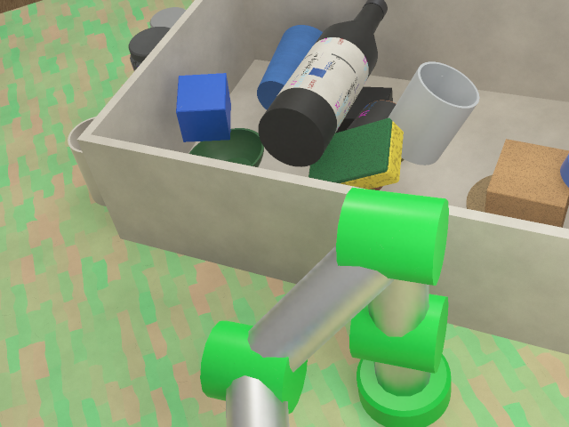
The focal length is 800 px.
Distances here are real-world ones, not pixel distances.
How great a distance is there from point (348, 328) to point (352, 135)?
211 millimetres

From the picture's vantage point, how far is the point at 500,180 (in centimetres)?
88.2

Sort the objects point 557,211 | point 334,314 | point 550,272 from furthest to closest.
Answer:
point 557,211, point 550,272, point 334,314

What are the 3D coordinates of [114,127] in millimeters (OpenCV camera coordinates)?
(-202, -102, 942)

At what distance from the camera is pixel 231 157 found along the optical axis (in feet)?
3.33

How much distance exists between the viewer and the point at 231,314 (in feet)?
2.99

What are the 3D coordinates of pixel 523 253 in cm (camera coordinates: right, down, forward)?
(21.7, 3.7, 73.8)

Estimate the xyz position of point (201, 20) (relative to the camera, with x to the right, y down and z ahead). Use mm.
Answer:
(-112, -259, 1075)

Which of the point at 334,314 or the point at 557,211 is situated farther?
the point at 557,211

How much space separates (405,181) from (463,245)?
261mm

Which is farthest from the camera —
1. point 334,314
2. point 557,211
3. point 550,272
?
point 557,211

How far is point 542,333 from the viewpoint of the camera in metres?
0.81

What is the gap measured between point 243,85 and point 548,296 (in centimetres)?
60.0

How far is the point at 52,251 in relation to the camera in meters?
1.02

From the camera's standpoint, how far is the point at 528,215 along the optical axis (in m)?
0.88

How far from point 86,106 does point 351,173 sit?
550mm

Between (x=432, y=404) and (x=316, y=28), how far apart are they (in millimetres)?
581

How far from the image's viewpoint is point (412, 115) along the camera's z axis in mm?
880

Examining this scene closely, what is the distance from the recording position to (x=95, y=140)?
0.89 metres

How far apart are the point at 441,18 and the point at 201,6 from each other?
31.7 centimetres

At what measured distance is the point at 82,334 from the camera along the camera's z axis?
0.92 m

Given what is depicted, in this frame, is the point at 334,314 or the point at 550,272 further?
the point at 550,272
